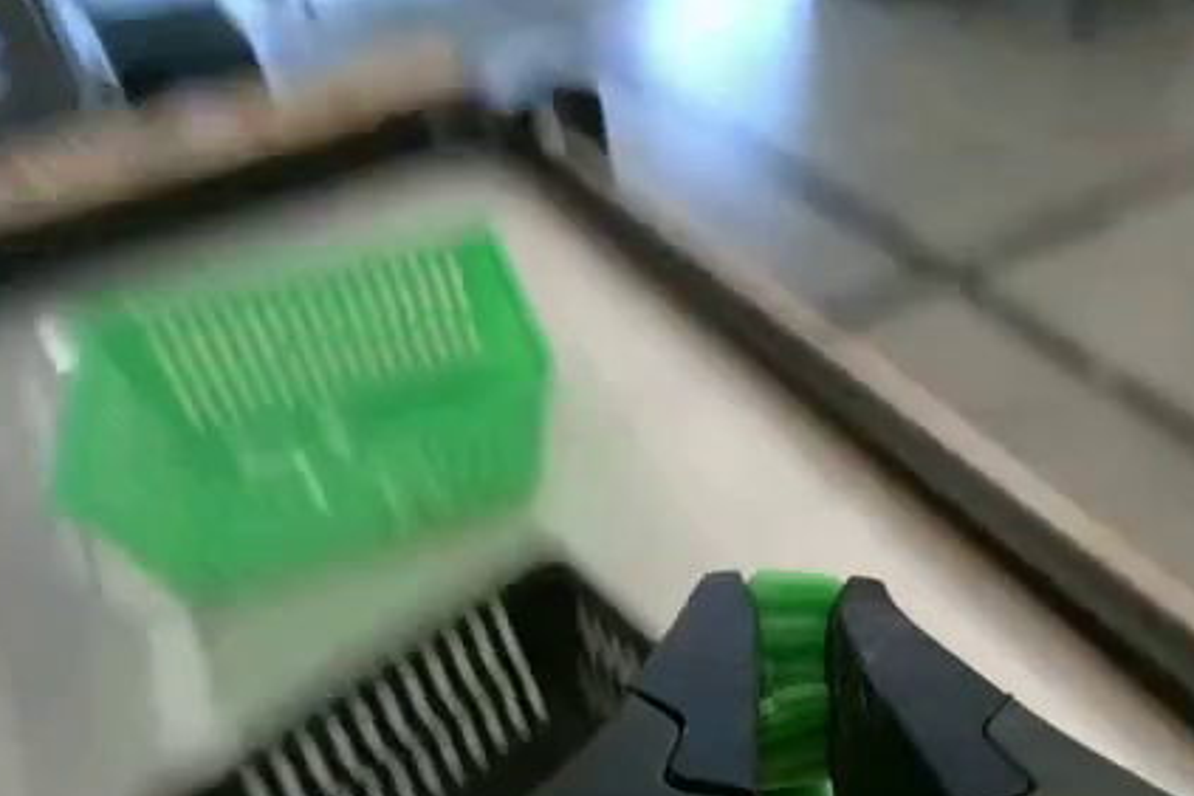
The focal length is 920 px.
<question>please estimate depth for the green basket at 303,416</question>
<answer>The camera is 36.3 cm from the green basket at 303,416.</answer>
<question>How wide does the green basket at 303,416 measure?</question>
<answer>That'd be about 15.0 cm.</answer>
